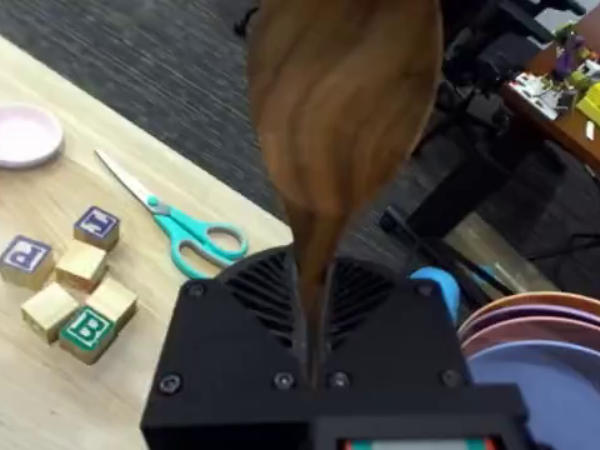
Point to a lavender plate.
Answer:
[583,381]

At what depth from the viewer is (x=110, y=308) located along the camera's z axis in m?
0.377

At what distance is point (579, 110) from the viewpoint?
1291mm

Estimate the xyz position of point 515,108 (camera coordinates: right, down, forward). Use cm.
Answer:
(59.6, -32.4, 125.1)

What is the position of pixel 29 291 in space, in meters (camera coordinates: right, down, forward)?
(-0.229, 0.057, 0.392)

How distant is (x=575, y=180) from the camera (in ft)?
8.754

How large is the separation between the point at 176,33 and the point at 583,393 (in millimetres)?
2191

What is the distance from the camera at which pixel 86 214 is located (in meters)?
0.418

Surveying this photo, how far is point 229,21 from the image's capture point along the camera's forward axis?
2.336 metres

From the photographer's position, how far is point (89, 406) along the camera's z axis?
1.180 ft

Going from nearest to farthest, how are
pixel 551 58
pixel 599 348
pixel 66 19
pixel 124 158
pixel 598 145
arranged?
1. pixel 599 348
2. pixel 124 158
3. pixel 598 145
4. pixel 551 58
5. pixel 66 19

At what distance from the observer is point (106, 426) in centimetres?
35.6

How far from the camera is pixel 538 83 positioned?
4.099 ft

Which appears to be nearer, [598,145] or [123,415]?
[123,415]

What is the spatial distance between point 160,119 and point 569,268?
6.345ft

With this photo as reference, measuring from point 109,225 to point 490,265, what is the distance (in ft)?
5.393

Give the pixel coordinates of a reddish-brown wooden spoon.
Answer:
(341, 113)

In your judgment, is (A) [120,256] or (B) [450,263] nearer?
(A) [120,256]

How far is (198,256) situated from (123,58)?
173.5 cm
